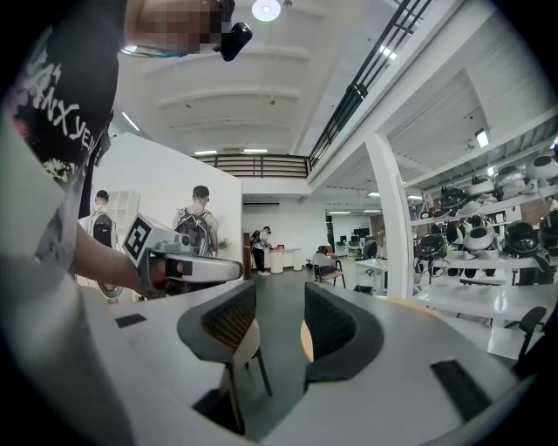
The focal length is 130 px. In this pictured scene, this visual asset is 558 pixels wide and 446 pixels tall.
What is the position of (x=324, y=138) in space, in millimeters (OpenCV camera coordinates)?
(1119, -2115, 2958)

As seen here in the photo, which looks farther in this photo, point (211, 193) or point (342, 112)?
point (342, 112)

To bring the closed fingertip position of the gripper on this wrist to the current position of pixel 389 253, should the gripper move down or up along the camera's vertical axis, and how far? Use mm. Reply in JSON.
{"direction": "down", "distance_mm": 335}

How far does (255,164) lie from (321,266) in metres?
3.262

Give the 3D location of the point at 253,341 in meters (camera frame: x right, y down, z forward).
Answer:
(-0.131, 0.572, 0.482)

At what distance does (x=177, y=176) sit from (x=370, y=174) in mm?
4200

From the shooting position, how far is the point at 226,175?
6.417 feet

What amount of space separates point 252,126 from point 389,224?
595.5cm

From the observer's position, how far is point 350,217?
552.2 cm

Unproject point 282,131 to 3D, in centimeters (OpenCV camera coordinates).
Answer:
(4.6, -397.3, 524.4)

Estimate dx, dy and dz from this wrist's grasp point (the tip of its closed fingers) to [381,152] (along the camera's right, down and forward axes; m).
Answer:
(1.244, -0.899, 1.174)

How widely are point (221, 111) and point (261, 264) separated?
5.854 m

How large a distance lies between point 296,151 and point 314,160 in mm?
2054

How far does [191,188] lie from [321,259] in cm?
248.9

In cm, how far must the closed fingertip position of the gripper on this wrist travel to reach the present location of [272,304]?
237.6

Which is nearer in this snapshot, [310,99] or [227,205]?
[227,205]

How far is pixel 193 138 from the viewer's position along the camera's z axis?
16.246 feet

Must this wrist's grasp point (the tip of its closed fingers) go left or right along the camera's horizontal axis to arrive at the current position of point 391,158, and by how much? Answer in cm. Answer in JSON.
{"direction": "right", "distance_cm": 140.5}

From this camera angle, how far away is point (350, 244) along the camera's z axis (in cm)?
525.3

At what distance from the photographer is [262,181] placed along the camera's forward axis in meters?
3.576

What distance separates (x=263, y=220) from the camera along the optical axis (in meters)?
4.514

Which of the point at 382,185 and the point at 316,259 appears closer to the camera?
the point at 382,185

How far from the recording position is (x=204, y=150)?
593.0 centimetres

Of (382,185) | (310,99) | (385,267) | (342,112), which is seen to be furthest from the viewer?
(310,99)

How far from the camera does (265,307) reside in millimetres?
1937

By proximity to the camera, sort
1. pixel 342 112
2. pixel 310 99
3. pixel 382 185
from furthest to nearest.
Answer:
pixel 310 99 → pixel 342 112 → pixel 382 185

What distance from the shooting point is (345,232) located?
536.9 cm
